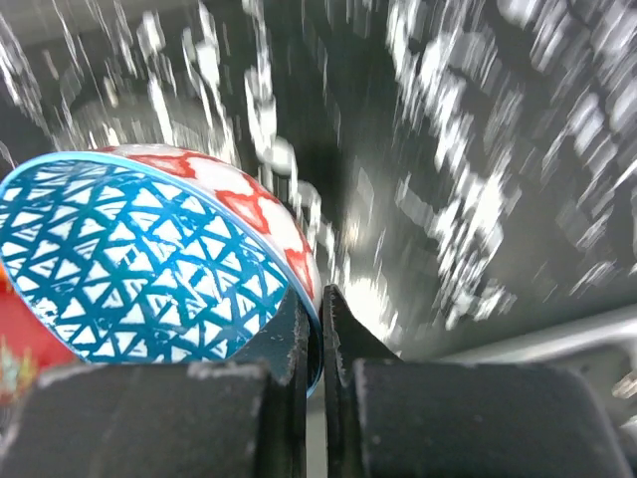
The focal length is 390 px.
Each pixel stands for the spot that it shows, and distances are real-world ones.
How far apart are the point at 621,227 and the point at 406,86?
219mm

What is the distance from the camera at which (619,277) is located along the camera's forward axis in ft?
1.092

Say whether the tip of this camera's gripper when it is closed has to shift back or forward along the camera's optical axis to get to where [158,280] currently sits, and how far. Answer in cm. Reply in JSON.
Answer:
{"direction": "forward", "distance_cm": 2.1}

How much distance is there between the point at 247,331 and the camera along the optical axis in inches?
6.65

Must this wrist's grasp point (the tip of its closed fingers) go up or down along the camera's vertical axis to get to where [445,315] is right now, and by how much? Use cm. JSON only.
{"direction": "down", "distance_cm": 4.2}

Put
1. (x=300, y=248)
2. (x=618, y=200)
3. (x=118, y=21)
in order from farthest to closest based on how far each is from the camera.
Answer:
(x=618, y=200)
(x=118, y=21)
(x=300, y=248)

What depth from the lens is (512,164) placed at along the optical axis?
0.320m

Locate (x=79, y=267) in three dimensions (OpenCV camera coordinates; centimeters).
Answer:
(-9.6, 1.0, 15.2)

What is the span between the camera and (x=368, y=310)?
1.093 feet

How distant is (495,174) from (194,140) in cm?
24.8

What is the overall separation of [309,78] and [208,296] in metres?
0.211

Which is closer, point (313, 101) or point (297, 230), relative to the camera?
point (297, 230)

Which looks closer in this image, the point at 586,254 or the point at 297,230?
the point at 297,230

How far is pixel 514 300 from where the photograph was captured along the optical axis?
334 mm

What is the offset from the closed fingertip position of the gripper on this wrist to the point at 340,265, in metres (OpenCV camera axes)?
(0.017, -0.001, 0.179)

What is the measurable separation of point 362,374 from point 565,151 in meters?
0.359

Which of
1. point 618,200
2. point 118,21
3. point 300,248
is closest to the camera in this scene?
point 300,248

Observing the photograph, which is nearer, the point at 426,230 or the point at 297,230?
the point at 297,230

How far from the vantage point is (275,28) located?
0.305 m

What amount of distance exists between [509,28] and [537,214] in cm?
15.2

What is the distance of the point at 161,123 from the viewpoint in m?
0.312

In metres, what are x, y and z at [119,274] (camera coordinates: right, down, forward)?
(-0.085, 0.013, 0.163)

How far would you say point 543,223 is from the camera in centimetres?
32.6

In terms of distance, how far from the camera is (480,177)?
0.321 m

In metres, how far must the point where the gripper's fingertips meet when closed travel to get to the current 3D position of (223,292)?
0.048

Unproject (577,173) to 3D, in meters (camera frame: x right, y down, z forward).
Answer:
(0.213, -0.058, 0.322)

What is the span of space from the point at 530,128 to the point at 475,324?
0.169 meters
